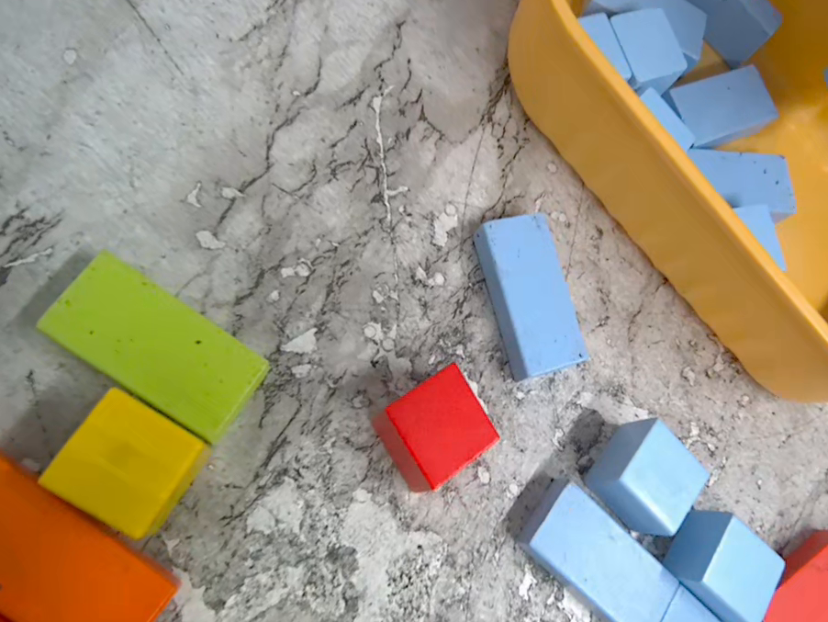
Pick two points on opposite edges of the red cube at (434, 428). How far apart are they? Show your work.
Real size ≈ 2.8 cm
Edges: (410, 391), (461, 468)
Apparent size = √((461 - 410)² + (468 - 391)²) = 92 px
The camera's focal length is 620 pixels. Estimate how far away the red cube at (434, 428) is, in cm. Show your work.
Depth = focal length × real size / apparent size = 620 × 2.8 / 92 = 18.9 cm
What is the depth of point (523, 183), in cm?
26.2
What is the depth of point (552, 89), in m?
0.234
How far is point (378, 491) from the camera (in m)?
0.217
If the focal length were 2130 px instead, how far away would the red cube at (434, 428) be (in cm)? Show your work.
Depth = focal length × real size / apparent size = 2130 × 2.8 / 92 = 64.8 cm
